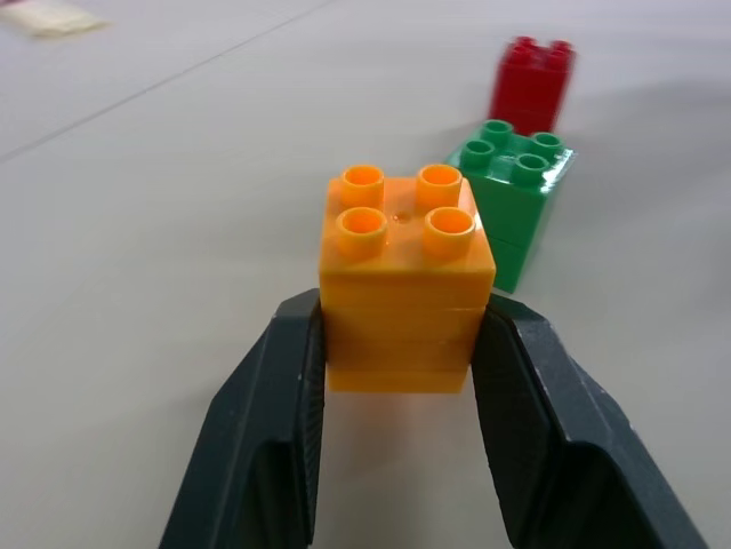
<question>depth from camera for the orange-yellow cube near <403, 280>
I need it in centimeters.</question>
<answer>8.2 cm.</answer>
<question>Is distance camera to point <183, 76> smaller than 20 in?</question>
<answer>Yes.</answer>
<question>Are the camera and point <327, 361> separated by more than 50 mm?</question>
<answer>Yes.</answer>
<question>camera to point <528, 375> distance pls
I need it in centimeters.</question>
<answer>6.8 cm.</answer>
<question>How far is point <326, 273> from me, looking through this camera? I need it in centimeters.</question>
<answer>8.2 cm.</answer>
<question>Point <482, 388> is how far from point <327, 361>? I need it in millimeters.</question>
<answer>33 mm.</answer>
